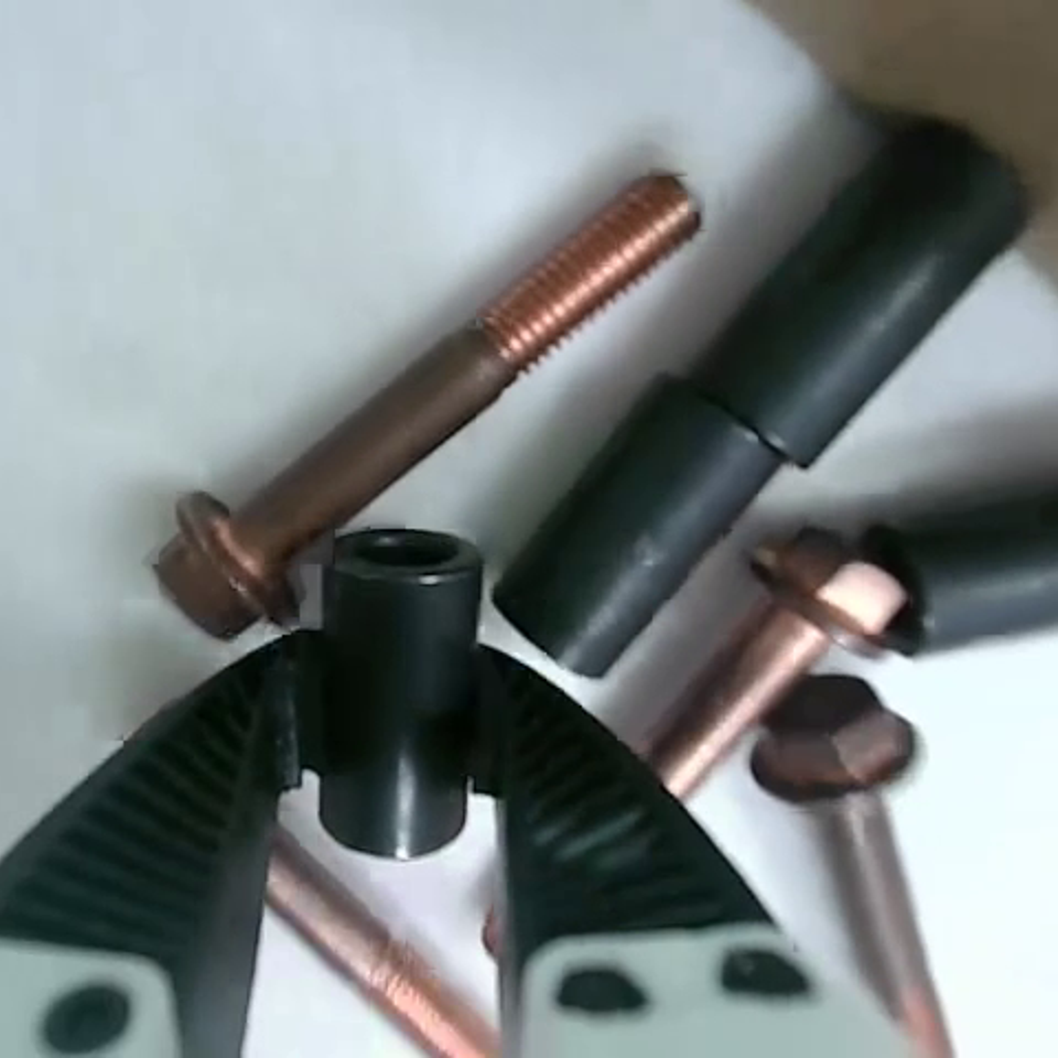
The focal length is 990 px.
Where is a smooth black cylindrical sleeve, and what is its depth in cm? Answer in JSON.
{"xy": [393, 609], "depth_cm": 10.9}
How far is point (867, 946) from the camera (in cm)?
14.0
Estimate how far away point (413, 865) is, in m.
0.14
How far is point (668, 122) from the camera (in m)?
0.11
